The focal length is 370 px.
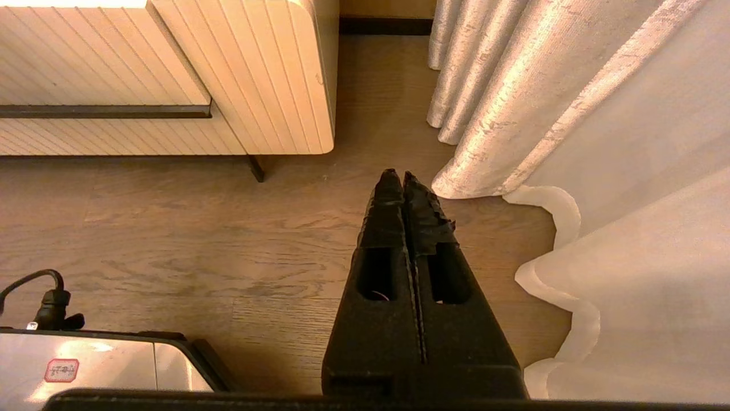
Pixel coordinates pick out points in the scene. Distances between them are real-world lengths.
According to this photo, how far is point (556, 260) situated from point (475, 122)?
268 mm

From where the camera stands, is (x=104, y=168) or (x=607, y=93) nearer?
(x=607, y=93)

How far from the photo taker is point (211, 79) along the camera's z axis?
49.4cm

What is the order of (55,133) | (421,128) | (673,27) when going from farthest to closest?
(421,128), (55,133), (673,27)

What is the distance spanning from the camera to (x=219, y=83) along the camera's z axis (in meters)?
0.501

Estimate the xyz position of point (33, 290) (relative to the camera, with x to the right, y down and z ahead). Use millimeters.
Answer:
(-611, 159, 656)

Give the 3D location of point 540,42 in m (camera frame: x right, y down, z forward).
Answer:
(0.184, -0.173, 0.387)

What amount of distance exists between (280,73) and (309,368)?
478 mm

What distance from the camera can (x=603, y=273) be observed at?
50.8 centimetres

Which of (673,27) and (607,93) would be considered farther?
(607,93)

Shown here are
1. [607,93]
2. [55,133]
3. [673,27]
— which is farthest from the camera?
[55,133]

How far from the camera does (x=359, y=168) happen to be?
2.536ft

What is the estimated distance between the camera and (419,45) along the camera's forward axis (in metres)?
0.918

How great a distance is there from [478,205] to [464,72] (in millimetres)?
271

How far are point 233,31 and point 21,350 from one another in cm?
45.0

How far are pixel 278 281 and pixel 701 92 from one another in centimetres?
66.2

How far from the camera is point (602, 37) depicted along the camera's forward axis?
1.260 feet

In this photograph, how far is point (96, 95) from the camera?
50.5cm

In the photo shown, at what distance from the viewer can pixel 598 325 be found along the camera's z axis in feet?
2.106

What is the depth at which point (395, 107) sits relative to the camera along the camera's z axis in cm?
84.3

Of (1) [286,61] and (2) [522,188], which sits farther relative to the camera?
(2) [522,188]

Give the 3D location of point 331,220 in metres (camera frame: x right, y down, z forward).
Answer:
(-0.073, 0.031, 0.725)

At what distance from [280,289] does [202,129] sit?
12.20 inches
